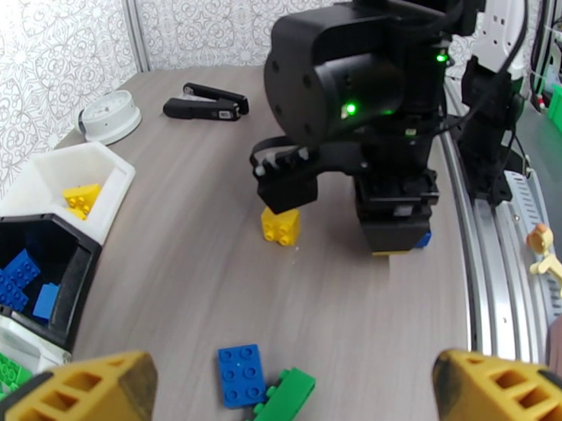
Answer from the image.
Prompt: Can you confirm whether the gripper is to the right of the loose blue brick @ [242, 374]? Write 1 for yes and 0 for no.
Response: 1

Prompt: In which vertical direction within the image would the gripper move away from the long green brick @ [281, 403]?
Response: up

